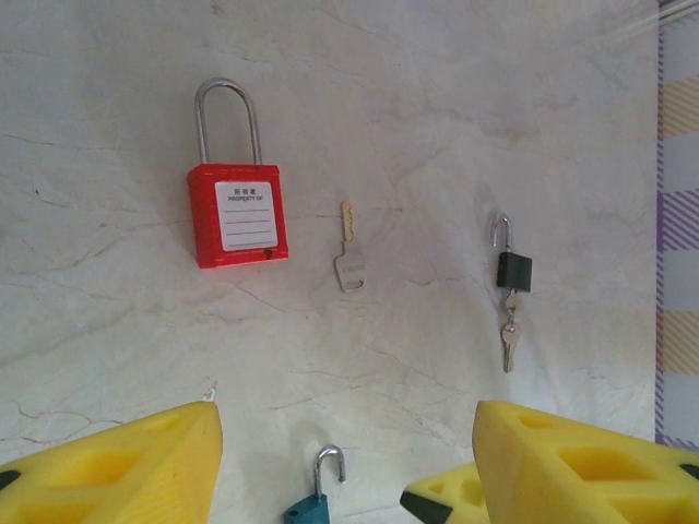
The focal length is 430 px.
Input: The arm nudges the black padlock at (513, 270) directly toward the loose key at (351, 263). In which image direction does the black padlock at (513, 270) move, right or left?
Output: left
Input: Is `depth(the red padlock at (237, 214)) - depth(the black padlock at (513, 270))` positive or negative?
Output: negative
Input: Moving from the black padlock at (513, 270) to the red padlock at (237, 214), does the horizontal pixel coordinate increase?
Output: no
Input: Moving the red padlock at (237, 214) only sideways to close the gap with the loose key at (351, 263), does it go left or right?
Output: right
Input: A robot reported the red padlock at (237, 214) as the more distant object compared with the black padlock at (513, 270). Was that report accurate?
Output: no
